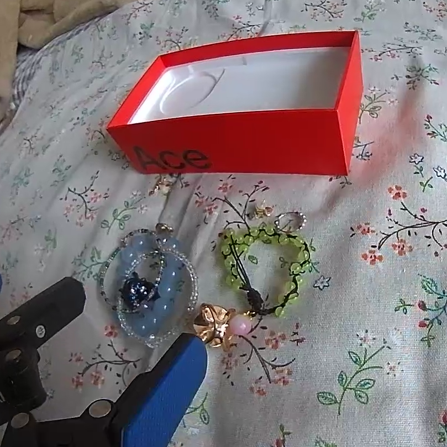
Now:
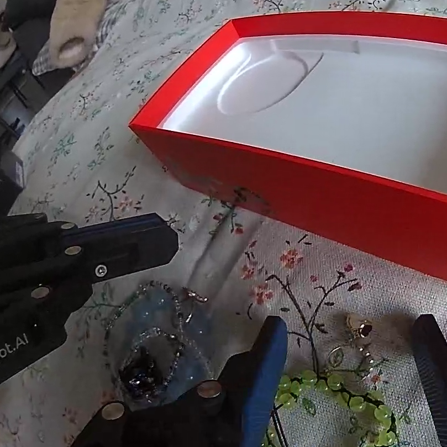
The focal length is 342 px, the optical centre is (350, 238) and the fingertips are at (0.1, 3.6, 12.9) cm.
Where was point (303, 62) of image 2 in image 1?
[212, 76]
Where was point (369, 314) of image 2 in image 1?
[277, 200]
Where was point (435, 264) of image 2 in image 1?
[308, 165]
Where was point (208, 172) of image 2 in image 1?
[164, 146]
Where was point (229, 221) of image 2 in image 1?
[178, 183]
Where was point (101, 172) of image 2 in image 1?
[68, 182]
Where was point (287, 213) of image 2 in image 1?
[217, 160]
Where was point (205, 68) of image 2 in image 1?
[149, 88]
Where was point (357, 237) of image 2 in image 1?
[261, 160]
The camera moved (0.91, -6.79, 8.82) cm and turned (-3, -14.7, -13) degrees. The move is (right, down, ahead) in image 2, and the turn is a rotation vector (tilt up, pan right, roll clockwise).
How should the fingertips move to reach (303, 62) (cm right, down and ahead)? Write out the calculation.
Match in image 1: (212, 76)
Lens distortion: too large to triangulate
Estimated depth: about 16.0 cm
Right of the camera: about -2.5 cm
Down from the camera: about -9.2 cm
Offset = (right, down, depth) - fingertips = (-2.5, -9.2, 16.0) - (0.1, 3.6, 12.9) = (-2.6, -12.8, 3.1) cm
Would closing now pinch that exact spot? no
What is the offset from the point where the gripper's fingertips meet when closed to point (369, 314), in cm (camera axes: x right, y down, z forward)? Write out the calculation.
Match in image 1: (277, 200)
Lens distortion: small
Without the rotation = (277, 200) rotated by (3, 14.7, 13) degrees = (377, 177)
Parallax in y = 177 - 314 = -137 px
Pixels from centre = 177 - 238 = -61 px
Depth = (focal length * move down - pixels from centre * move ahead) / parallax = (342 * (-6.79) - (-61) * 8.82) / (-137) = (-2322.18 - (-538.02)) / (-137) = -1784.16 / (-137) = 13.0 cm
Right of the camera = (x - centre x) * depth / focal length = (369 - 350) * 13.0 / 342 = 0.7 cm
Down from the camera = (y - centre y) * depth / focal length = (314 - 238) * 13.0 / 342 = 2.9 cm
Offset = (right, down, depth) - fingertips = (0.7, 2.9, 13.0) - (0.1, 3.6, 12.9) = (0.6, -0.7, 0.1) cm
Would closing now pinch that exact spot? yes
